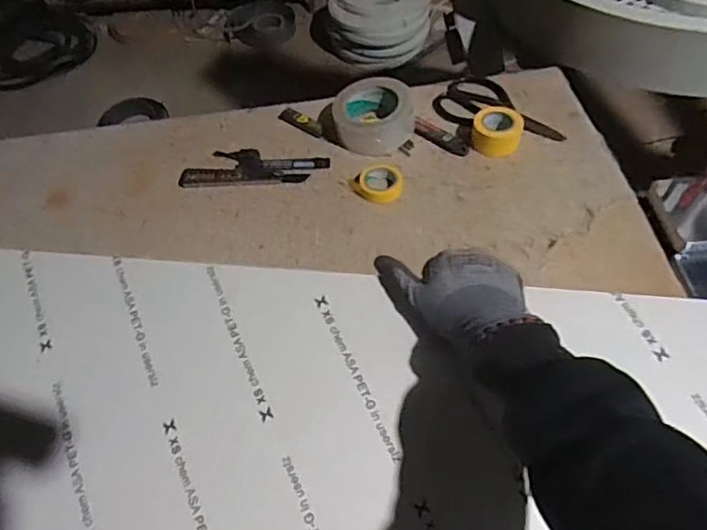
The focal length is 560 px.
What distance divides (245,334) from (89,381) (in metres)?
0.156

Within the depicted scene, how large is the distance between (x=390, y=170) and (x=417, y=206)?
6.9cm

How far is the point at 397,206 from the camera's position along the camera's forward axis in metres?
0.752

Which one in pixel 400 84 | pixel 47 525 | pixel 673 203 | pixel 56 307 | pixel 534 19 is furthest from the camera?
pixel 673 203

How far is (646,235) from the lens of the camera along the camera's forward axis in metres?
0.707

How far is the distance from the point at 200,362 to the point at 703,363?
1.527 feet

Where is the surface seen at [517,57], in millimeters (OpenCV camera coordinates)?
(305, -390, 1089)

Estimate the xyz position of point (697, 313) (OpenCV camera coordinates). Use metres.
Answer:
(0.323, 0.046, 0.553)

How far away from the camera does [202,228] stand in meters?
0.743

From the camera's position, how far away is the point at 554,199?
74.4cm

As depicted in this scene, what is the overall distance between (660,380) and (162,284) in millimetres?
483

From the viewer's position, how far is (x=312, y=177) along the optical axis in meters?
0.792

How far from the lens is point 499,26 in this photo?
1.056 metres

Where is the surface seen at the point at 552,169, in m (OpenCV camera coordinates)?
(0.265, -0.127, 0.775)

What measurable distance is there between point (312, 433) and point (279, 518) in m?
0.076

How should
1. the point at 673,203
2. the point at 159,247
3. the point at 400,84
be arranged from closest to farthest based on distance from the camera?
the point at 159,247
the point at 400,84
the point at 673,203

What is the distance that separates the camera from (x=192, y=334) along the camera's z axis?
0.542m

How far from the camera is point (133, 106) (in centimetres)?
212.0

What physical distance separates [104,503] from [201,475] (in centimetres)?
8.7

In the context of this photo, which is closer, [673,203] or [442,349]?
[442,349]

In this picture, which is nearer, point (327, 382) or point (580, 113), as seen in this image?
point (327, 382)

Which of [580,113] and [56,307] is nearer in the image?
[56,307]

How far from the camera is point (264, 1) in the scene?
8.402 ft
